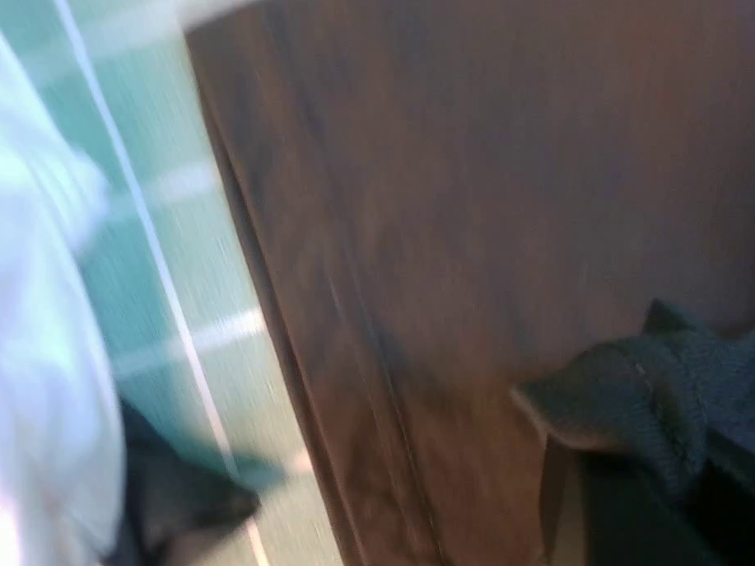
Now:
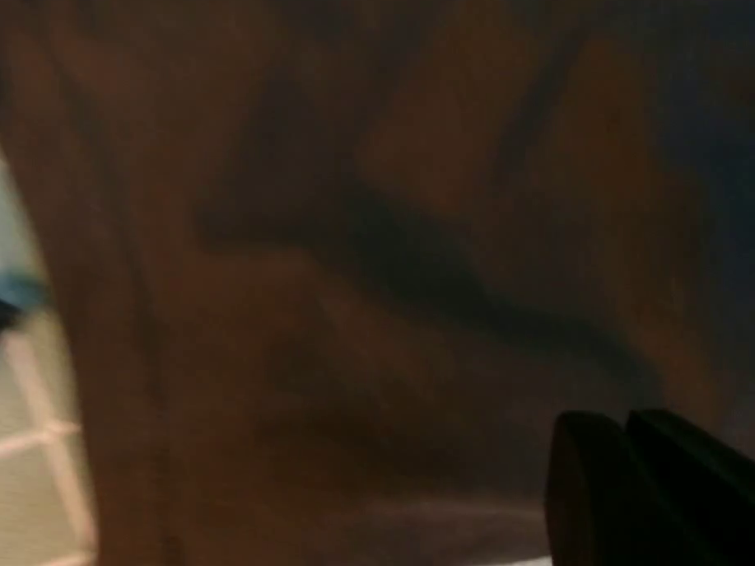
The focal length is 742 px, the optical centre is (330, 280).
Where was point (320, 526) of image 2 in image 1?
out of view
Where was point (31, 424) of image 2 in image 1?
out of view
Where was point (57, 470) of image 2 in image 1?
out of view
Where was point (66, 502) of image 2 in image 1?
out of view
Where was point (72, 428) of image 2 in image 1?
out of view
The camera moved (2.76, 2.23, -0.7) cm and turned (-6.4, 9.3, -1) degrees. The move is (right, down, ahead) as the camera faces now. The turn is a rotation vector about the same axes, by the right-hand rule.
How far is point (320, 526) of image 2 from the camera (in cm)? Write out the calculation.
In image 1: out of view, so can't triangulate
Depth by eye ≈ 20.5 cm
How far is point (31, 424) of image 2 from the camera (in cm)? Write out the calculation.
In image 1: out of view, so can't triangulate
Depth by eye ≈ 19.2 cm
